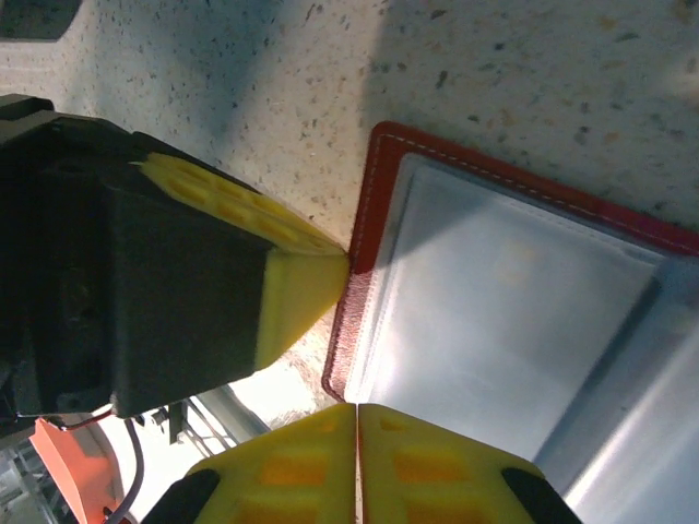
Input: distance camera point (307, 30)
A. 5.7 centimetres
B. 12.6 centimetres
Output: B
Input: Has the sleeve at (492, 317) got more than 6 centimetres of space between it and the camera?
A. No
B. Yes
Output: B
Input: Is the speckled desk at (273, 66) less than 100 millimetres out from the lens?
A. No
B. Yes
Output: A
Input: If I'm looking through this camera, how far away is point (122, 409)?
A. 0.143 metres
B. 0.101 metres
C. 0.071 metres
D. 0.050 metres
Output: B
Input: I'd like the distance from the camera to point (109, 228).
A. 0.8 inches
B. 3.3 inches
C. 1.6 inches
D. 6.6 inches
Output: B
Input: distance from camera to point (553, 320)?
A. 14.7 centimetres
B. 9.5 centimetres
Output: B
